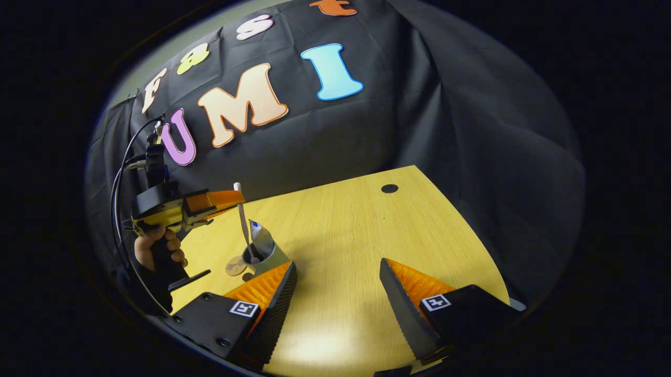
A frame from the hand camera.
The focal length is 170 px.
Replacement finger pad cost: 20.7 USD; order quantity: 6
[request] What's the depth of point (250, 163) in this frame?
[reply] Point (250, 163) sits 621 mm from the camera.
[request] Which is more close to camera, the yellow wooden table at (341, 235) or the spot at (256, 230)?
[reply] Depth-wise, of the yellow wooden table at (341, 235) and the spot at (256, 230), the nearer is the spot at (256, 230).
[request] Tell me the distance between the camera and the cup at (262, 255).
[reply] The cup at (262, 255) is at a depth of 253 mm.
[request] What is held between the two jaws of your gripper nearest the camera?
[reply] Nothing, the jaws are empty
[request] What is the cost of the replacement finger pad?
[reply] The replacement finger pad costs 20.7 USD.
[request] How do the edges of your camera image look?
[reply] Dark, with a curved fisheye border
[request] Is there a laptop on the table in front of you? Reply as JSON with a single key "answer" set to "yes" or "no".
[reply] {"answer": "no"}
